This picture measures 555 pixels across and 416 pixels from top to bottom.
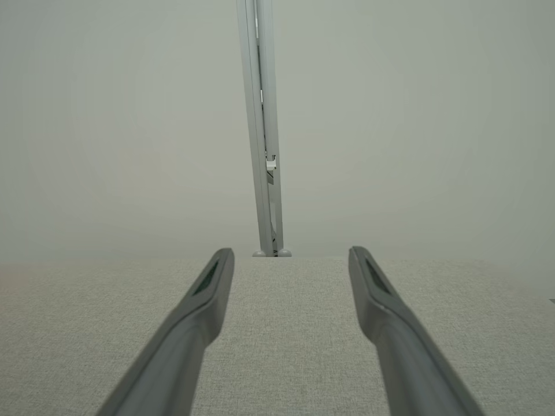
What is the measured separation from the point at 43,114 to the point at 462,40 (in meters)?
1.002

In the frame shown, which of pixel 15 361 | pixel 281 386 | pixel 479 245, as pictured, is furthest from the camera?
pixel 479 245

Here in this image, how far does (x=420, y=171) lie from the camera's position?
71.2cm

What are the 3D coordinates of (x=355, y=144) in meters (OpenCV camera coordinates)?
(0.193, -0.155, 0.708)

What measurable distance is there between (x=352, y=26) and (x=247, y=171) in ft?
1.312

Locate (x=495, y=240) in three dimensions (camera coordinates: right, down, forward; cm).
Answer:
(59.8, 8.8, 74.4)

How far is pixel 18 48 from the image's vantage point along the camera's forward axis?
68.8cm

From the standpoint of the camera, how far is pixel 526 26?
592mm

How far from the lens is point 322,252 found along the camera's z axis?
810mm

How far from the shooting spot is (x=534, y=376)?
0.777 ft

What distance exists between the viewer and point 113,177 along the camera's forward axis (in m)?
0.774

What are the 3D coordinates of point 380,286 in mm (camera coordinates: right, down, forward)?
(31, 24, 83)

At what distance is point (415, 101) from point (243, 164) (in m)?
0.435

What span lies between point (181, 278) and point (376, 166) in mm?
533

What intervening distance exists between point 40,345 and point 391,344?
0.392 metres

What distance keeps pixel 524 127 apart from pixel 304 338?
0.741 m

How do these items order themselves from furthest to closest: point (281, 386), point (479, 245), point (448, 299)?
point (479, 245) > point (448, 299) > point (281, 386)

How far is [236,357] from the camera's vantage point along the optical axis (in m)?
0.272

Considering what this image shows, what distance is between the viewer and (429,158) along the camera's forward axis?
699 millimetres

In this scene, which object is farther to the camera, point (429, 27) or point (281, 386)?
point (429, 27)

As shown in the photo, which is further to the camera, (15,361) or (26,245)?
(26,245)

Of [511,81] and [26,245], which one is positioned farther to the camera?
[26,245]

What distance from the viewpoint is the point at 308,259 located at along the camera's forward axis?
49.0 cm
